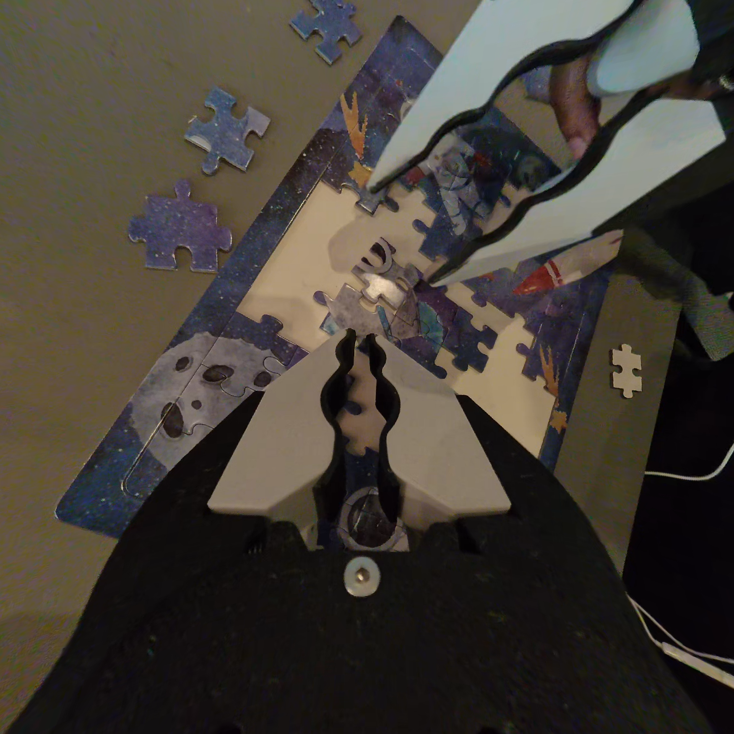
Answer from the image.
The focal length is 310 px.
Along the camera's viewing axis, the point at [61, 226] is 11.8 centimetres out.
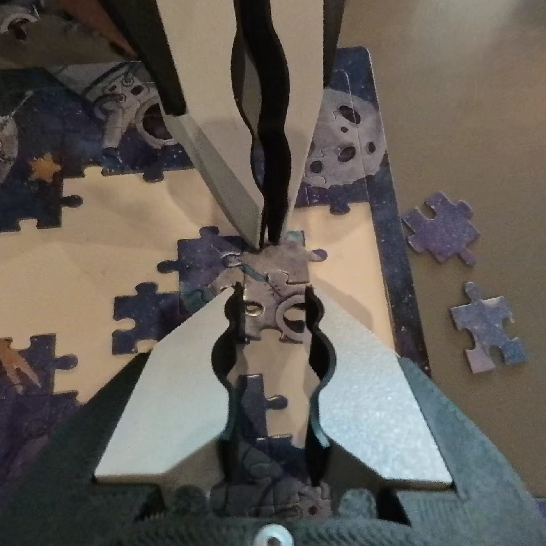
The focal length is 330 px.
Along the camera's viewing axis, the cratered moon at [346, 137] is 18.9 centimetres out.
